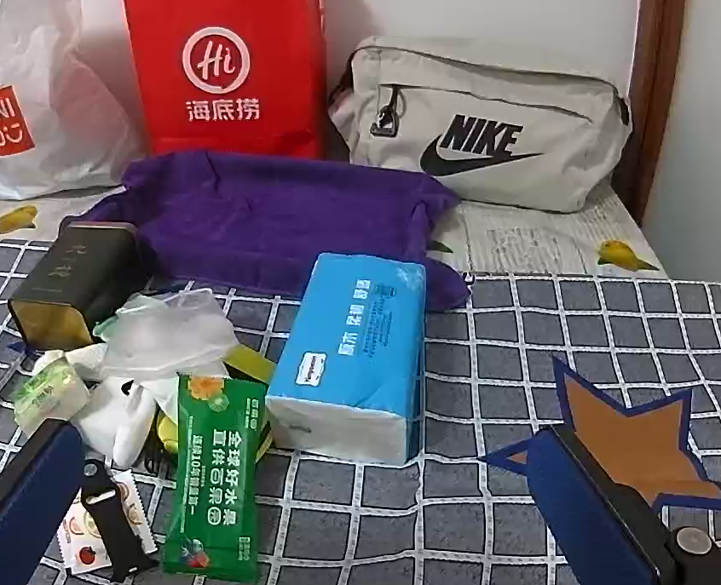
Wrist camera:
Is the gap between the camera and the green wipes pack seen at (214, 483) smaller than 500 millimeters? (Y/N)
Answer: Y
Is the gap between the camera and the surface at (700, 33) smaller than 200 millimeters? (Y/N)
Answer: N
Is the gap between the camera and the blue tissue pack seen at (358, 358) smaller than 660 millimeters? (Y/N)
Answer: Y
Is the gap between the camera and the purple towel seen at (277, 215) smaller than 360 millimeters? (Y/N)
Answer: N
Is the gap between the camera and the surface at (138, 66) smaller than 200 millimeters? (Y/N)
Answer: N
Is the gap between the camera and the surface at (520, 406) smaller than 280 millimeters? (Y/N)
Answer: N
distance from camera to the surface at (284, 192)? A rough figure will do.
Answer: Roughly 614 millimeters.
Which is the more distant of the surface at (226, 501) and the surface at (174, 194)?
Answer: It's the surface at (174, 194).
